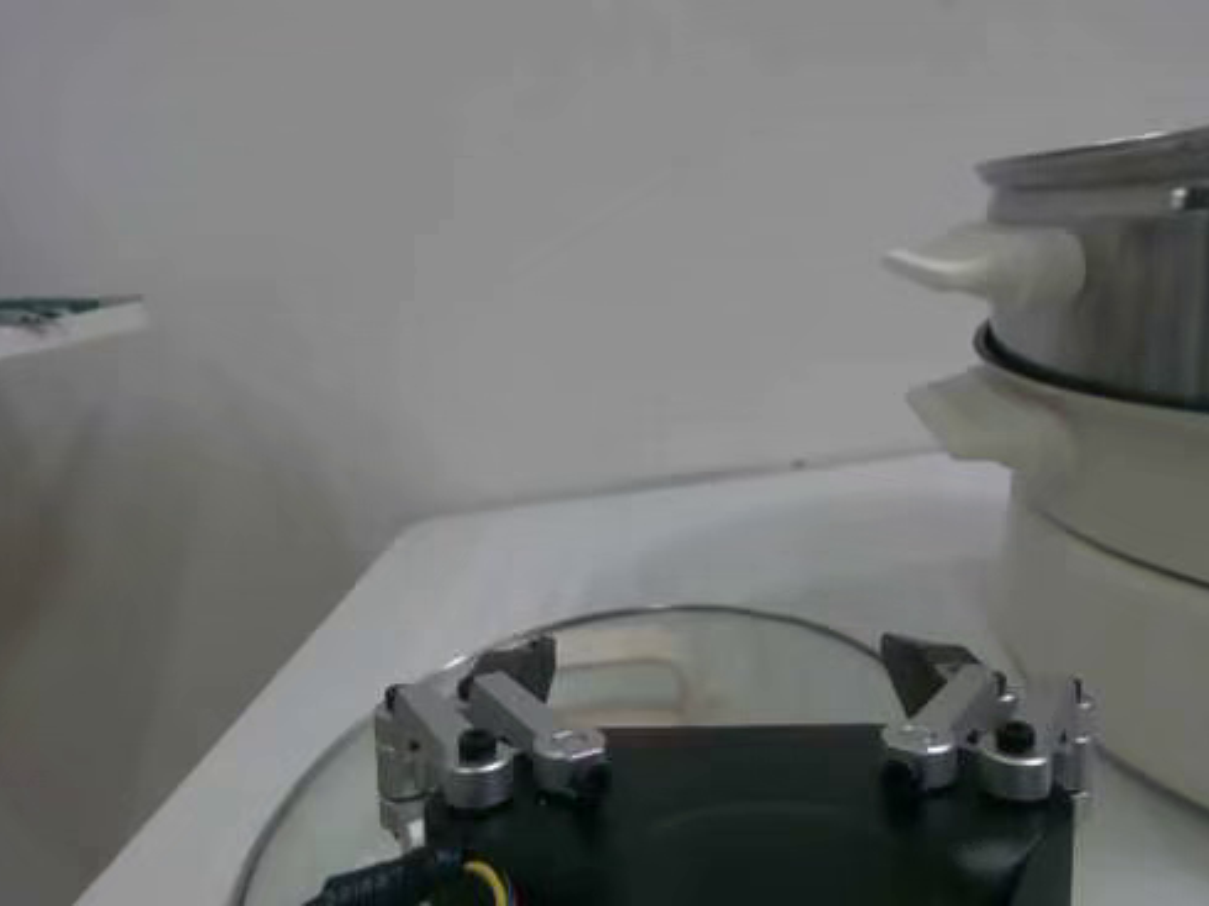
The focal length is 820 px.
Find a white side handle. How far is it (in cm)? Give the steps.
Pixel: (993, 425)
Edge pixels: (975, 457), (1010, 391)
Size in pixels = √((1010 − 975)² + (457 − 391)²) = 75 px
Physical size ≈ 2.7 cm
Depth = focal length × physical size ÷ size in pixels = 820 × 2.7 ÷ 75 = 29.5 cm
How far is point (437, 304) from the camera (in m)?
0.66
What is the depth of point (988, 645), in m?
0.39
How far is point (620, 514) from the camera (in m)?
0.64
